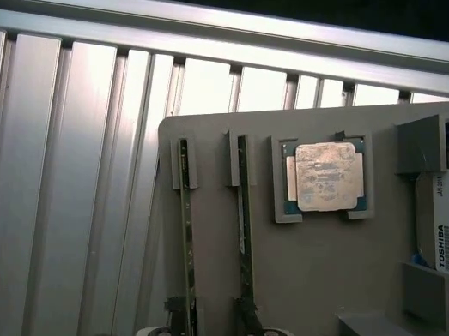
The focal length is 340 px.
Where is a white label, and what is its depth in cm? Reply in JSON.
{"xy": [446, 184], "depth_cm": 19.2}
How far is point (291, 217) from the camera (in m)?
0.217
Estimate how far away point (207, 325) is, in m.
0.229
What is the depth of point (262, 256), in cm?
22.9
